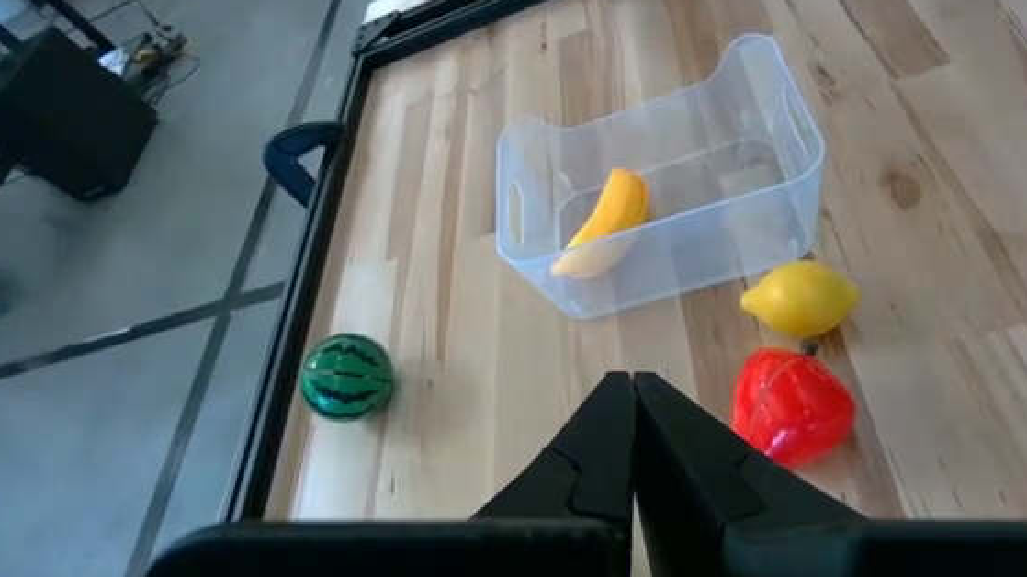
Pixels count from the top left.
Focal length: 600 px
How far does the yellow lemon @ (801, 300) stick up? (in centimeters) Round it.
About 4 cm
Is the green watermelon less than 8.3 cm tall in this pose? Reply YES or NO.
YES
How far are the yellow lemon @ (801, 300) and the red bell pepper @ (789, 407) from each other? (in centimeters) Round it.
About 6 cm
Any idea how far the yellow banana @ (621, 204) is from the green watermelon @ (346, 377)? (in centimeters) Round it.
About 22 cm
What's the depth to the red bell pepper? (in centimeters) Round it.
About 29 cm
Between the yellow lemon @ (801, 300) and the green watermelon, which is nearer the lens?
The yellow lemon
